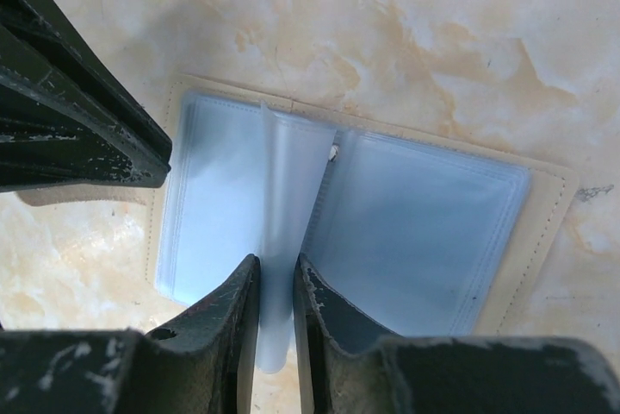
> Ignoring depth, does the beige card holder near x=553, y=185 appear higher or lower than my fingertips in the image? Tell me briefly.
In the image, the beige card holder near x=553, y=185 appears higher than the fingertips.
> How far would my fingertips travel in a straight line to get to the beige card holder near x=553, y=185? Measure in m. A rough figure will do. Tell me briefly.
The distance separating the beige card holder near x=553, y=185 from the fingertips is 0.10 metres.
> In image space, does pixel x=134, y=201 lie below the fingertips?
No.
